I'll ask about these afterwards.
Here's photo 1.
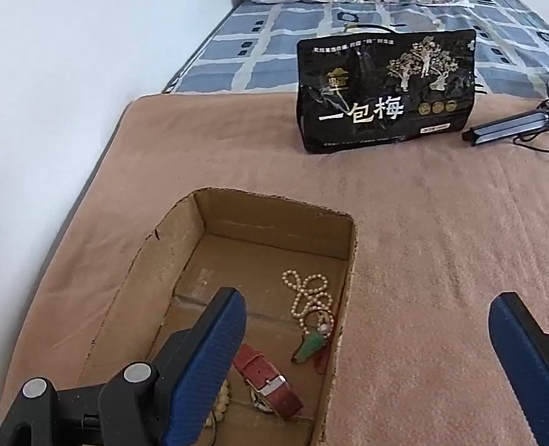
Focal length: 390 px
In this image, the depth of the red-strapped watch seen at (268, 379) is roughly 24.2 cm.
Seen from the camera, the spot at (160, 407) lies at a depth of 7.5 cm.
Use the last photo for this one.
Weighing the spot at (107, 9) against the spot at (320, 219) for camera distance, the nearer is the spot at (320, 219).
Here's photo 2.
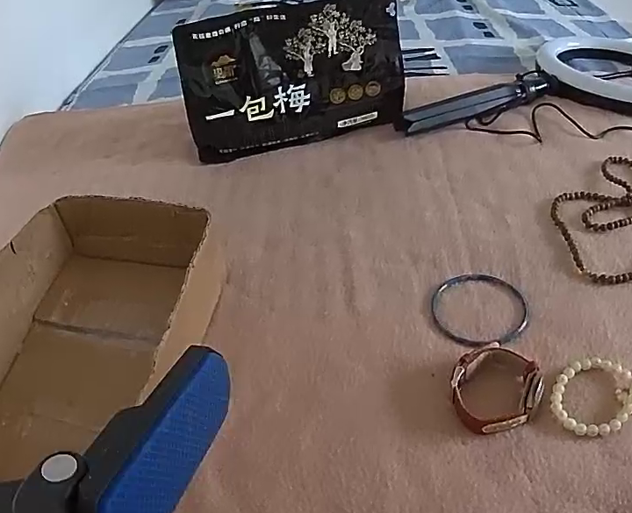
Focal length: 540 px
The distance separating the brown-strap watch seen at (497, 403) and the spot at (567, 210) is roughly 21.9 cm.
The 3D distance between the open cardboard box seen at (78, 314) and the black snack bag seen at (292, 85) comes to 31.0 cm.
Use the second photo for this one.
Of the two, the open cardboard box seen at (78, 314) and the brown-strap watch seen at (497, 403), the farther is the open cardboard box.
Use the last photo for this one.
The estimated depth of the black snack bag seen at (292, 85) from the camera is 54.2 cm.
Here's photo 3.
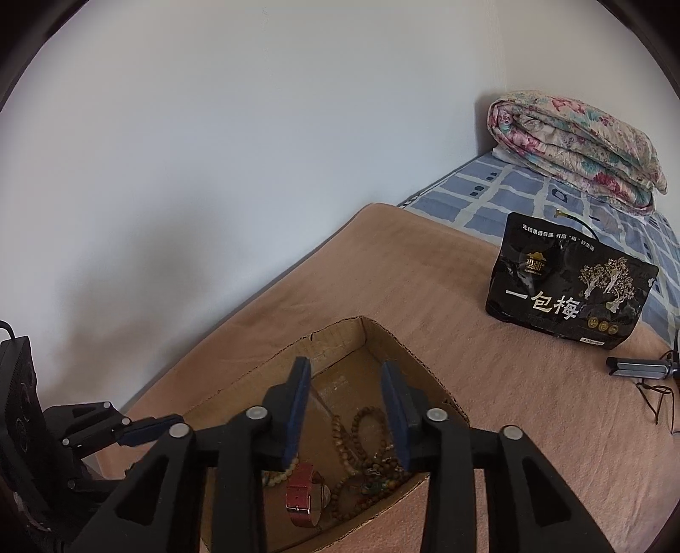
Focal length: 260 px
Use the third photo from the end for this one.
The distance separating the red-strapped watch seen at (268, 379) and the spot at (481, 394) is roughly 17.0 cm.
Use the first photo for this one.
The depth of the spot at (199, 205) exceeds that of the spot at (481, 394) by 12.2 cm.
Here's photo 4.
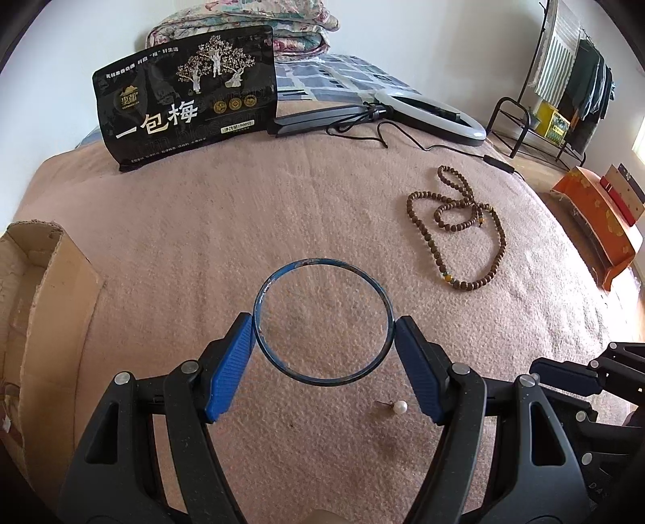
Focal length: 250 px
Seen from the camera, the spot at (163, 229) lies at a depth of 18.6 cm.
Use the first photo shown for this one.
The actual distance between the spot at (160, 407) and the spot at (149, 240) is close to 27.2 cm.
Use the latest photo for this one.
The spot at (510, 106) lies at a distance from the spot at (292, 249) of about 216.5 cm.
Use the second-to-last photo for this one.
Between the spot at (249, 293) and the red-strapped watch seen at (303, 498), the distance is 33.1 cm.
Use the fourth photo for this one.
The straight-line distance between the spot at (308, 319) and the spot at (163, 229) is 14.9 cm.
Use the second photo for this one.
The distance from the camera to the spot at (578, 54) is 71.5 cm.
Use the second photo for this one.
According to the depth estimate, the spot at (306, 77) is 54.1 cm from the camera.
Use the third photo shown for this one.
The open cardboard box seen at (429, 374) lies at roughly 21.4 cm from the camera.
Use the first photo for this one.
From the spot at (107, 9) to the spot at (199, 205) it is 36.8 cm.
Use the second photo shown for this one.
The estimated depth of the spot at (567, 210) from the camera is 44.9 cm.
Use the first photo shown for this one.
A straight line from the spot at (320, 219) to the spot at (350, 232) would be 2.8 cm long.
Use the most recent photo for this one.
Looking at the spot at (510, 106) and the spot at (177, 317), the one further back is the spot at (510, 106).
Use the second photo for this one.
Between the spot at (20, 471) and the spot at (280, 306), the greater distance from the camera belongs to the spot at (280, 306).
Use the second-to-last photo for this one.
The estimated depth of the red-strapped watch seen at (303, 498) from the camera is 15.9 cm.
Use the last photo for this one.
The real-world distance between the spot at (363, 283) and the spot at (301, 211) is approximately 8.4 cm.
